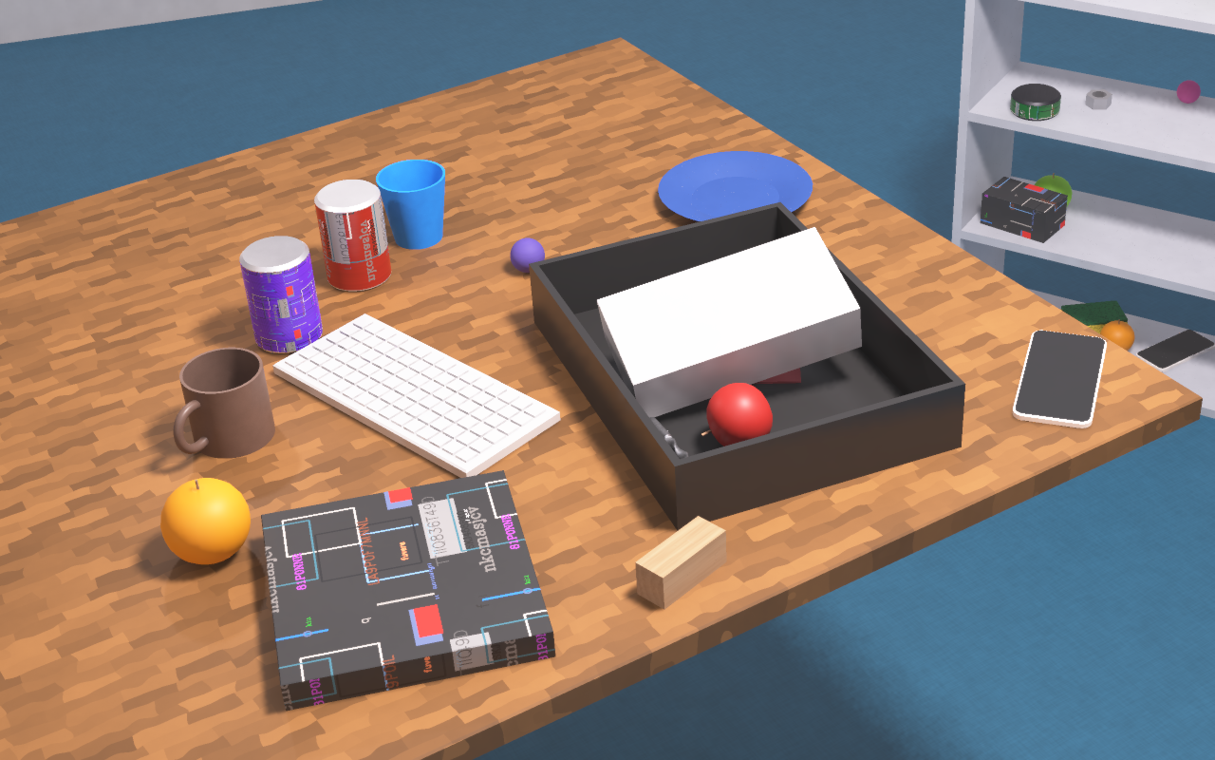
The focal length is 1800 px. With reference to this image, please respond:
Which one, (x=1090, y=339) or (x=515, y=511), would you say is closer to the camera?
(x=515, y=511)

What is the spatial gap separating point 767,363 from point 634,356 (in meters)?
0.134

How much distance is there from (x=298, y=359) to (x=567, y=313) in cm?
29.8

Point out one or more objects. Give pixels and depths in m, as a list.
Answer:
- plate (733, 184): 2.209 m
- phone (1060, 379): 1.821 m

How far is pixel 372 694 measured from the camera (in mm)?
1513

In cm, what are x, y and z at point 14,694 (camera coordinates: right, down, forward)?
(-50.6, 26.9, 153.8)

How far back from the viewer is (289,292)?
6.276 ft

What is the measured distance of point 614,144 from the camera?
2.324 meters

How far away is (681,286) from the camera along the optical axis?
1822 mm

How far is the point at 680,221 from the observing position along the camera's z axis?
2148 mm

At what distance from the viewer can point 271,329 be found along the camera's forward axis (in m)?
1.935

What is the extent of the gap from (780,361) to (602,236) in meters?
0.408

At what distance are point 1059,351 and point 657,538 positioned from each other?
499mm

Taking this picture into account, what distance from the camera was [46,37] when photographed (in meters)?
4.952

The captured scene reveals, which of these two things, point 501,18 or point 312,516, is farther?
point 501,18

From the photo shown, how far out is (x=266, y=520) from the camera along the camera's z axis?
1.669 m

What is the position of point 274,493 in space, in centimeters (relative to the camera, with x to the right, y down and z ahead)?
(-32.4, 11.0, 175.2)

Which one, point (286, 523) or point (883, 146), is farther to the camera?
point (883, 146)
